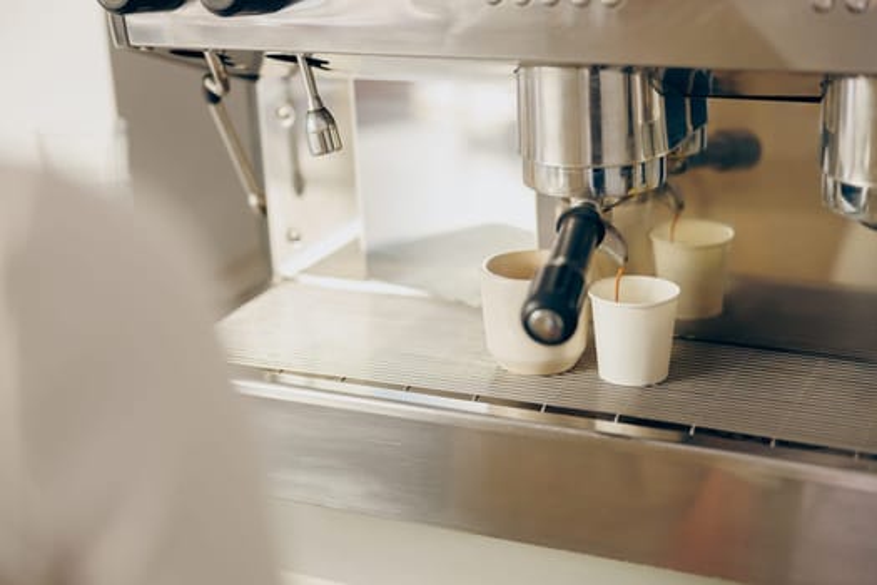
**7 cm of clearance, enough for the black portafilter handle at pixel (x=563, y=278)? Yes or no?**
Yes

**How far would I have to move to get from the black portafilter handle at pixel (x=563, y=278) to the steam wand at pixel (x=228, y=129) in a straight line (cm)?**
47 cm

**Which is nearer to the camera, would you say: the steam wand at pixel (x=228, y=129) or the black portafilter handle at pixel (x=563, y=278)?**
The black portafilter handle

